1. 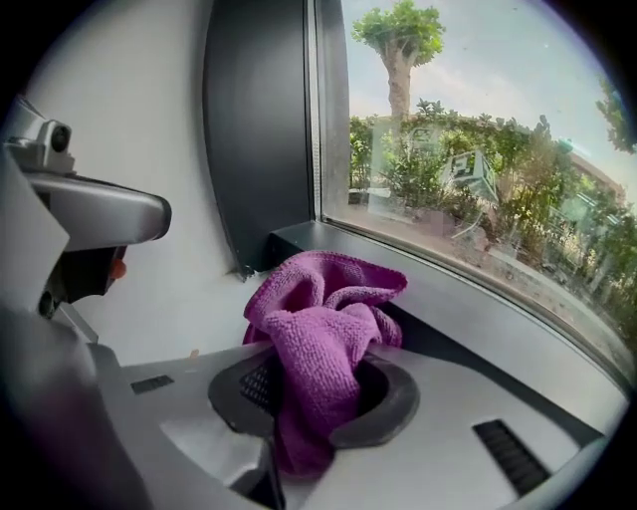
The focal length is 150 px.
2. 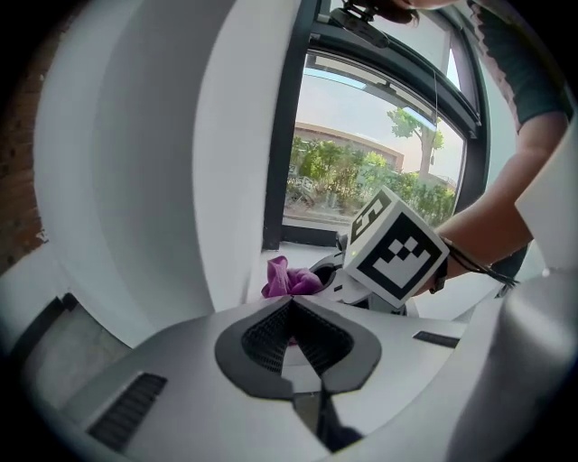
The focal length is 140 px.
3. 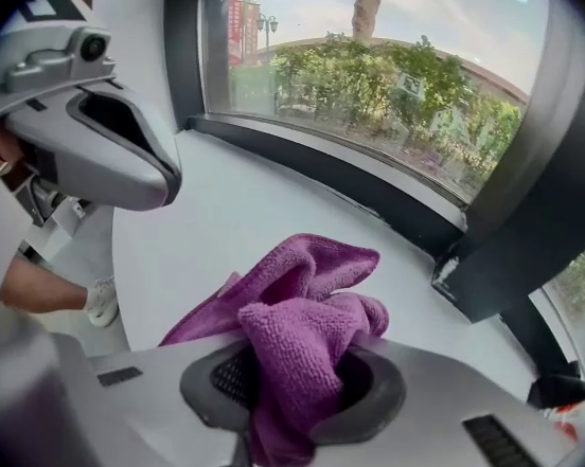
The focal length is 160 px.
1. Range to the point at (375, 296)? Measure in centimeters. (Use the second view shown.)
Along the camera's viewing axis, the point at (375, 296) is 9.8 centimetres out.
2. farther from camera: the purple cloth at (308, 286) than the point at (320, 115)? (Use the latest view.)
No
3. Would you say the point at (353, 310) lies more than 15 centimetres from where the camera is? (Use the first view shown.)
No
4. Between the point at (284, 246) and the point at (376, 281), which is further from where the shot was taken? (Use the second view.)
Of the two, the point at (376, 281) and the point at (284, 246), the farther is the point at (284, 246).
